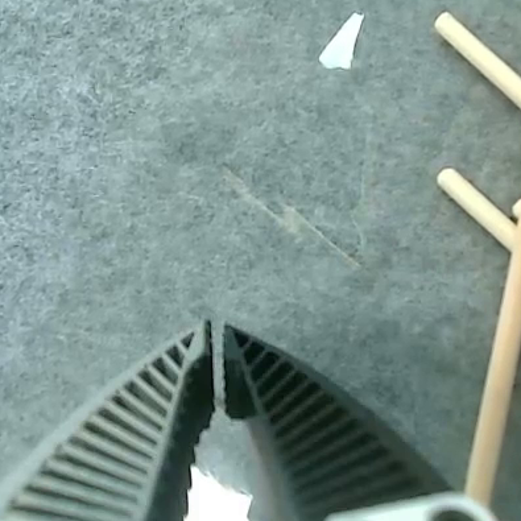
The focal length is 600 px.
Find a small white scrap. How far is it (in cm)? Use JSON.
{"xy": [343, 44], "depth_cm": 15.0}
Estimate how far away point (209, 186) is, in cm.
15.0
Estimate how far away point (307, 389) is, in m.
0.10
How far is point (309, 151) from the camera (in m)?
0.15
